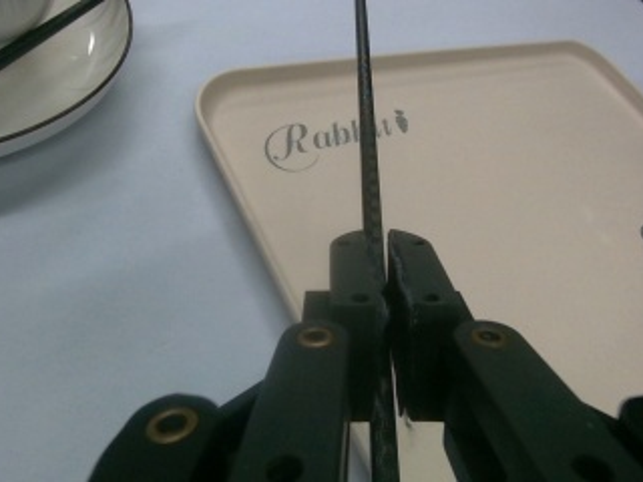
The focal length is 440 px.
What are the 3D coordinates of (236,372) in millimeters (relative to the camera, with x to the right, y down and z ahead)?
(-34, 52, 173)

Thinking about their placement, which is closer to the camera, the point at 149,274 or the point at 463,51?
the point at 149,274

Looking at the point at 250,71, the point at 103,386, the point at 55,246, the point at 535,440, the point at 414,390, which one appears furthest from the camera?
the point at 250,71

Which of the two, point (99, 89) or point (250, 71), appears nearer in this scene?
point (99, 89)

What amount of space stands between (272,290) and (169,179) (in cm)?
7.3

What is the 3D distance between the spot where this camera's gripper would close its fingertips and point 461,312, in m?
0.04

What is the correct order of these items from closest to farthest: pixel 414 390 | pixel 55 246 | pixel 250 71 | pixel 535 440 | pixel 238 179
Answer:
pixel 535 440 < pixel 414 390 < pixel 55 246 < pixel 238 179 < pixel 250 71

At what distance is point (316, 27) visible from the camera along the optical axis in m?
0.30

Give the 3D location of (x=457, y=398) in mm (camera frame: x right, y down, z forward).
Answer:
(22, 25, 70)

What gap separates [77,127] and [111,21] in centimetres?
5.6

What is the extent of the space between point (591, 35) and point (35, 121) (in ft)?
1.61

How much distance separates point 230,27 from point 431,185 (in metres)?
0.16

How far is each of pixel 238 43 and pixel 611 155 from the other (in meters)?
0.28

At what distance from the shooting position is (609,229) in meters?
0.28

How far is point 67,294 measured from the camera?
171 mm

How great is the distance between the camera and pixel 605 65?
38.2 cm

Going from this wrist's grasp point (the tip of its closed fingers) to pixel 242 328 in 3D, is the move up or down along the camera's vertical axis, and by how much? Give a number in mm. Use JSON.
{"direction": "down", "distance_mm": 29}

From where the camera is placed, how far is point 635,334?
23.9cm

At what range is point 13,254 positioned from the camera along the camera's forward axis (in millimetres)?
173

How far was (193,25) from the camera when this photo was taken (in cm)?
26.9

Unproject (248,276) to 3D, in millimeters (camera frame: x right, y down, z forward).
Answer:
(-32, 16, 195)

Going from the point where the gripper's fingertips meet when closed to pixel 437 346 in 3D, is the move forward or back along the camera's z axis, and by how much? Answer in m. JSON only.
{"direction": "back", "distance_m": 0.038}

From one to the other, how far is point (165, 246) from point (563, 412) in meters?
0.17

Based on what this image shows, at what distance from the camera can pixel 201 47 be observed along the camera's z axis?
26.0cm

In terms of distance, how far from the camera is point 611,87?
37.9 cm

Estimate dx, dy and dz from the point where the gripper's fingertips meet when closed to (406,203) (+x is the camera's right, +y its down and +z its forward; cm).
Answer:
(3.4, -2.8, 12.7)

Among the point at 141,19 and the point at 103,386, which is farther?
the point at 141,19
